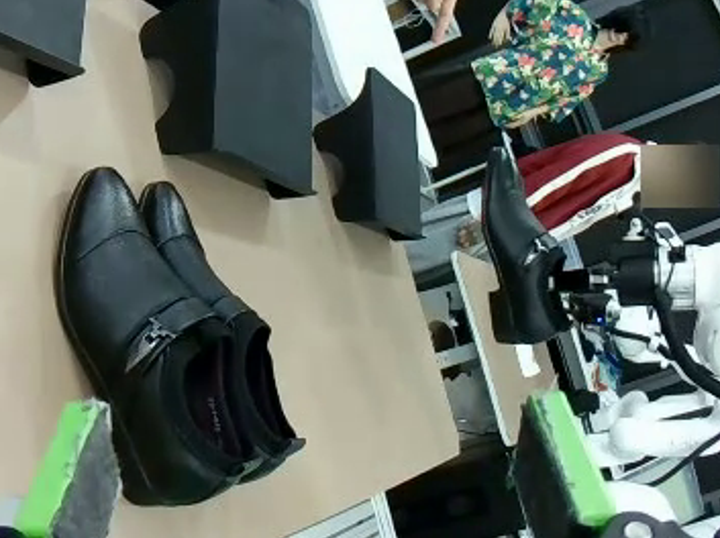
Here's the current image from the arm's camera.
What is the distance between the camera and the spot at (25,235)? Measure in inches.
approx. 19.9 in
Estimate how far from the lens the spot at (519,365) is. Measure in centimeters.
approx. 245.7 cm
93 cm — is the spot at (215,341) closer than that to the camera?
yep
